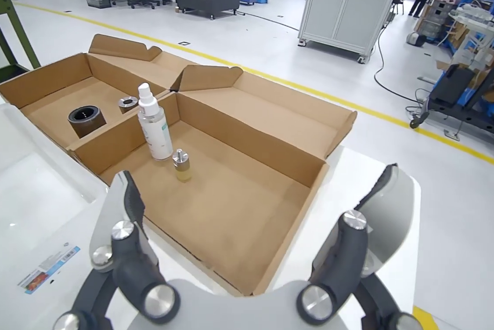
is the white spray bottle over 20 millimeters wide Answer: Yes.
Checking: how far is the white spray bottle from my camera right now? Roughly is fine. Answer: 335 millimeters.
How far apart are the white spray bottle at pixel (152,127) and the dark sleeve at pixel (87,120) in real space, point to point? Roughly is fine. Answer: 118 millimeters.
